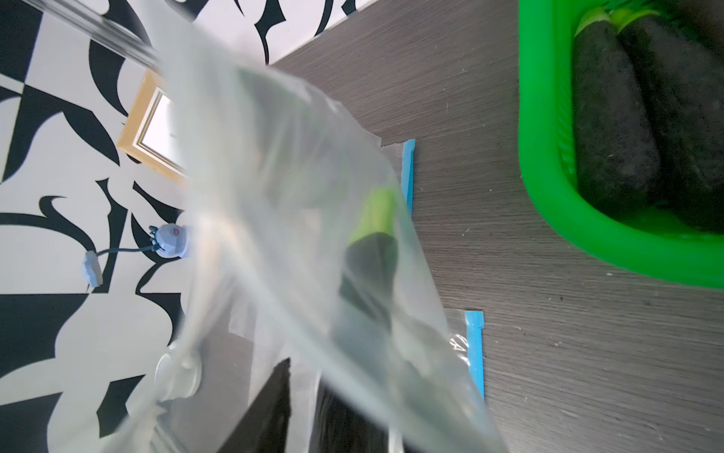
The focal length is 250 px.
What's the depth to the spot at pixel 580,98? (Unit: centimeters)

Roughly 18 cm.

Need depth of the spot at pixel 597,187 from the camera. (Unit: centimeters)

Roughly 17 cm.

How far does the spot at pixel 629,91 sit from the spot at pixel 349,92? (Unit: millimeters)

Roughly 290 mm.

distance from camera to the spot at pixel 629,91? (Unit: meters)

Roughly 0.17 m.

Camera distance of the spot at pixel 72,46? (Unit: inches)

Roughly 18 in.

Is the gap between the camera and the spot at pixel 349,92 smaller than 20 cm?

No.

